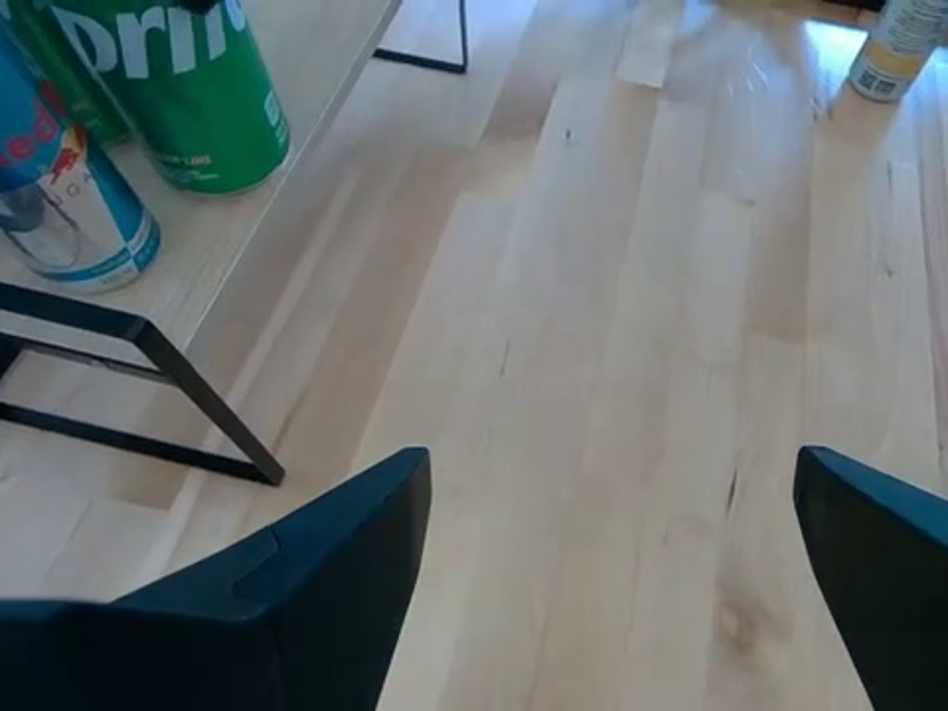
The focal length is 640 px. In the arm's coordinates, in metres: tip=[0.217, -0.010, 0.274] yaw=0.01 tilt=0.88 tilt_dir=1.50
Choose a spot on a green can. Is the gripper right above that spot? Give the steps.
Green can: at (170, 50)
Spot straight below the gripper: (523, 653)
Gap right in the picture ≈ -0.151 m
Gap up in the picture ≈ 0.189 m
Picture right, in the arm's axes = (cos(yaw), sin(yaw)) = (cos(0.01), sin(0.01)) = (1.000, 0.010)
Picture up, in the arm's axes = (-sin(yaw), cos(yaw)) = (-0.010, 1.000)
Move = gap right × picture right + gap up × picture up = -0.151 × (1.000, 0.010) + 0.189 × (-0.010, 1.000) = (-0.153, 0.187) m
Goal = tip + move = (0.217, -0.010) + (-0.153, 0.187) = (0.064, 0.177) m
Distance to move = √((-0.153)² + 0.187²) = 0.242 m
Lined up (within 0.02 m)? 0.242 ≥ 0.02, so no
